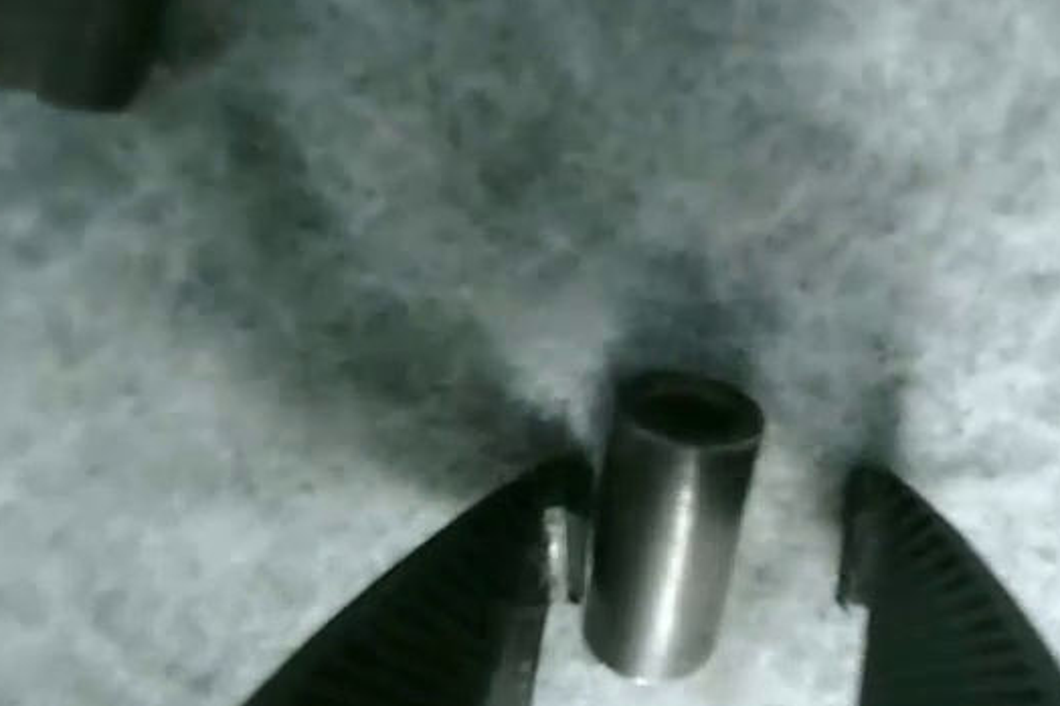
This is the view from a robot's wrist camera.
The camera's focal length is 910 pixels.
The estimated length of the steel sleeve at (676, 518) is 3.8 cm.
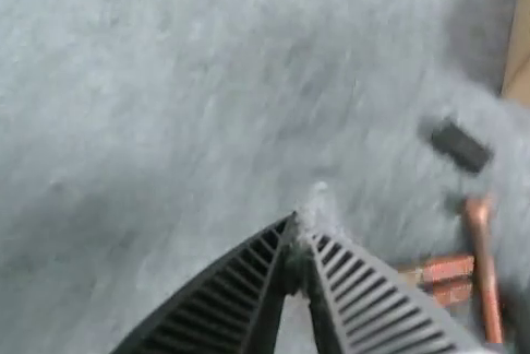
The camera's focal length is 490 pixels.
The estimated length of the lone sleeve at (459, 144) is 3.3 cm.
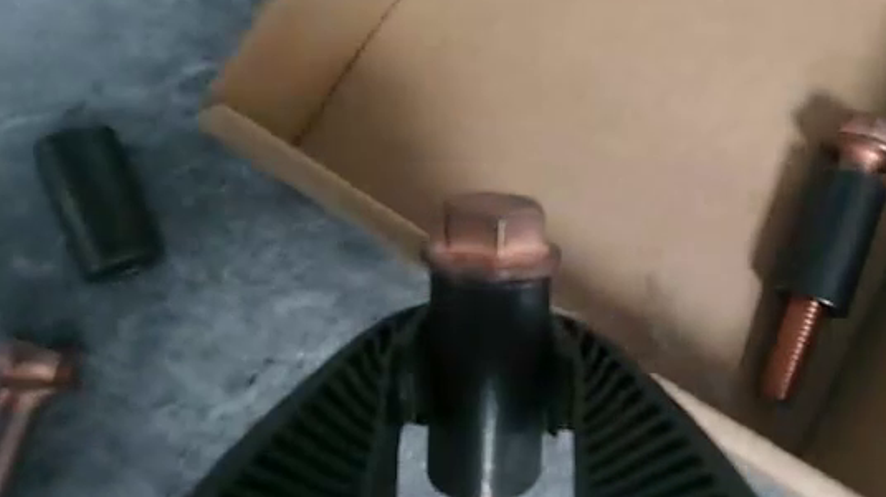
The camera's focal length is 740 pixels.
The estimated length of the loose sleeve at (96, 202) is 4.0 cm.
